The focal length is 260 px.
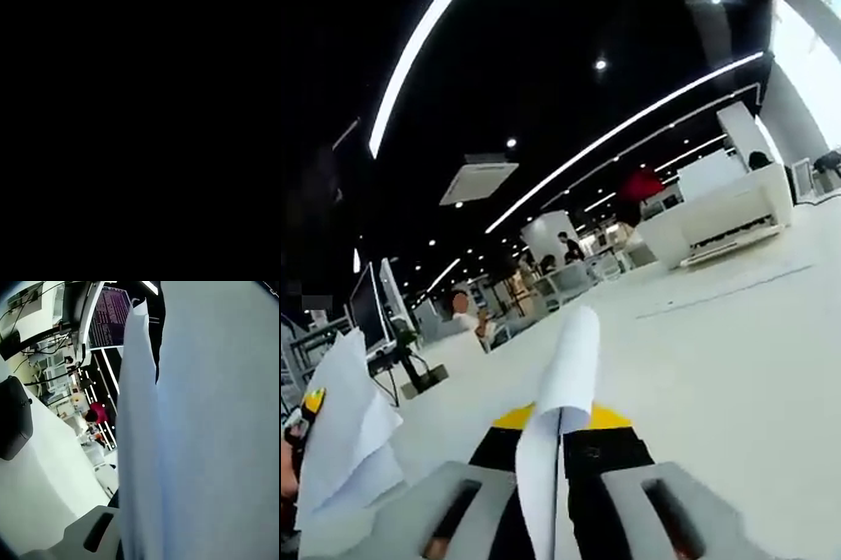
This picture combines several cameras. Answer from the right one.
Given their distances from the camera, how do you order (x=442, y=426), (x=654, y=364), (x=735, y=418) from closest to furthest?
(x=735, y=418) < (x=654, y=364) < (x=442, y=426)

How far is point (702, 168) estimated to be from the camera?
2.427 ft

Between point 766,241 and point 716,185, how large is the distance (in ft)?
1.260

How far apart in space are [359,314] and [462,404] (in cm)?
67.1

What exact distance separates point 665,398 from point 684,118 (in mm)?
5340

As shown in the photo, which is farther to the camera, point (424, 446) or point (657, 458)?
point (424, 446)

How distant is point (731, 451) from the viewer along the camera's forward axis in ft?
0.293

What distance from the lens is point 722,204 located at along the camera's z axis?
0.509 meters

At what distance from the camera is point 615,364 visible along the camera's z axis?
27.6 cm

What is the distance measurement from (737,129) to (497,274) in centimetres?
567.9

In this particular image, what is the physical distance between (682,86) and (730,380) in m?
4.237

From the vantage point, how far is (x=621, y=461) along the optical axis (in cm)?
6.4

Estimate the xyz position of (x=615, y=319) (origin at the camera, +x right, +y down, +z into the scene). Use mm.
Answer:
(99, 72, 466)

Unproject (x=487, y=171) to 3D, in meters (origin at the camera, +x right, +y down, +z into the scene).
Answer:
(-0.953, -1.408, 3.065)

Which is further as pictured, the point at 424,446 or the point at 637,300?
the point at 637,300

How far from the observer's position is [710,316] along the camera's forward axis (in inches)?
10.41

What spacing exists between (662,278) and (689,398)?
494 mm

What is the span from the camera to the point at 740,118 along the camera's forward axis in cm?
343.0

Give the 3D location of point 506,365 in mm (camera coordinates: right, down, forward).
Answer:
(-105, 166, 476)

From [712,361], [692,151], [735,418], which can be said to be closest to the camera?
[735,418]

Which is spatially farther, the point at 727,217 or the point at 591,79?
the point at 591,79

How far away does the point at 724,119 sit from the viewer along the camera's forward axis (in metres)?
3.637

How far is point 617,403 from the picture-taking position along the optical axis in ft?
0.650
